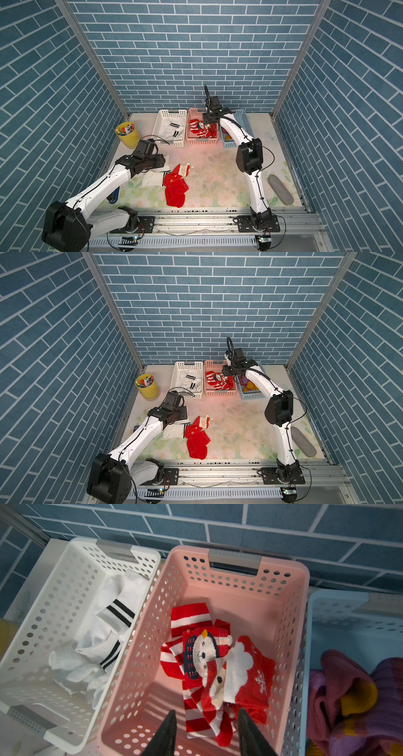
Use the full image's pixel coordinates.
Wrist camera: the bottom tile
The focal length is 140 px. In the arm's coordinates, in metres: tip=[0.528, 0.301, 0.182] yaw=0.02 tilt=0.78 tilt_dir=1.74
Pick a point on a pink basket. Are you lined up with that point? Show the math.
Pink basket: at (251, 606)
Where the gripper would land if lowered vertically: (213, 700)
Error right in the image ≈ 0.071 m
Error up in the image ≈ 0.153 m
Image right, in the arm's axes = (cos(yaw), sin(yaw)) = (cos(0.02), sin(0.02)) = (1.000, 0.020)
Image up, in the arm's axes = (-sin(yaw), cos(yaw)) = (-0.020, 1.000)
Move = error right * image right + error up * image up = 0.071 * (1.000, 0.020) + 0.153 * (-0.020, 1.000) = (0.068, 0.154) m
New position = tip + move = (0.528, 0.301) + (0.068, 0.154) = (0.596, 0.455) m
Length of the move = sqrt(0.068^2 + 0.154^2) = 0.168 m
Lined up (within 0.02 m)? 0.168 >= 0.02, so no
